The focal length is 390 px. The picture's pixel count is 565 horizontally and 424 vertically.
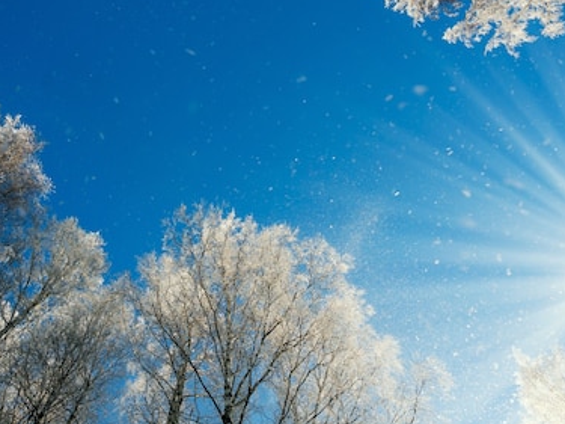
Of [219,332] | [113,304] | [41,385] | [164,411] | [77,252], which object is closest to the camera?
[219,332]

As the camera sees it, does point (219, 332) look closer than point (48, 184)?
Yes

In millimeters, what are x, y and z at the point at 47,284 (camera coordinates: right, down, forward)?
(-5953, 1840, 10132)

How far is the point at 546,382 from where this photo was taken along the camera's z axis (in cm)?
1012

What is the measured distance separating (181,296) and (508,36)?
624 centimetres

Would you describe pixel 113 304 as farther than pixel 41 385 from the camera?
Yes

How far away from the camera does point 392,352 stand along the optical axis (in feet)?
26.3

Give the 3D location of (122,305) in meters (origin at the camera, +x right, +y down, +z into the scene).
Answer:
(-3.81, 2.25, 9.51)

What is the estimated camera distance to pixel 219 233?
21.4 ft

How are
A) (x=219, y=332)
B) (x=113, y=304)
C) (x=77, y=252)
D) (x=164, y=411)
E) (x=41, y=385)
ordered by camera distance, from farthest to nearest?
(x=77, y=252) > (x=113, y=304) > (x=164, y=411) > (x=41, y=385) > (x=219, y=332)

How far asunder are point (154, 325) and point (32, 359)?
272 cm

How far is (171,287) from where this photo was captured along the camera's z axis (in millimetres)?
6829

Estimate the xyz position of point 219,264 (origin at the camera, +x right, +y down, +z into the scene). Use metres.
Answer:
(-0.95, 0.80, 5.94)

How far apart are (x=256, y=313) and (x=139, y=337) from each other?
14.0ft

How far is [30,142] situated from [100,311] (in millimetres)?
4161

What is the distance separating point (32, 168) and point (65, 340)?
13.3ft

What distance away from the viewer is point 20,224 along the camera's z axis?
8.53 meters

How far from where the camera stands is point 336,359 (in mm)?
6760

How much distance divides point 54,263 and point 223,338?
735cm

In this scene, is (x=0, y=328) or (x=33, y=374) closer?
(x=33, y=374)

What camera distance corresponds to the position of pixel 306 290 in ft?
20.8

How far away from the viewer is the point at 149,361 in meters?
6.92

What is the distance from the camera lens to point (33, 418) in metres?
6.01
